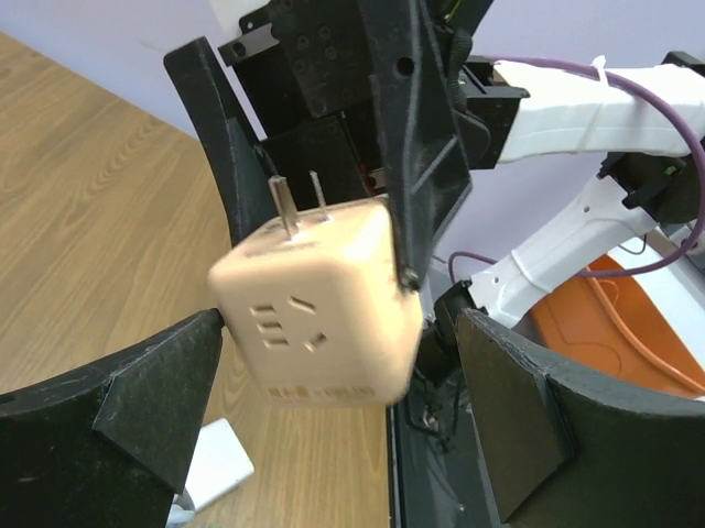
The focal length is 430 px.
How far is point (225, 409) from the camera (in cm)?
40.6
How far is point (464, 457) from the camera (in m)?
0.541
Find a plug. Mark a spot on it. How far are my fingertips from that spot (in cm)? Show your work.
Where the fingertips would meet: at (338, 317), depth ≈ 14.9 cm
Plug: at (324, 325), depth ≈ 13.5 cm
Ahead = object depth - fingertip depth = 13.5 - 14.9 = -1.4 cm
Right of the fingertips ≈ -0.4 cm
Down from the fingertips ≈ 0.1 cm
Straight-line distance = √(ahead² + right² + down²) = √((-1.4)² + (-0.4)² + 0.1²) = 1.5 cm
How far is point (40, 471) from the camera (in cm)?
6.6
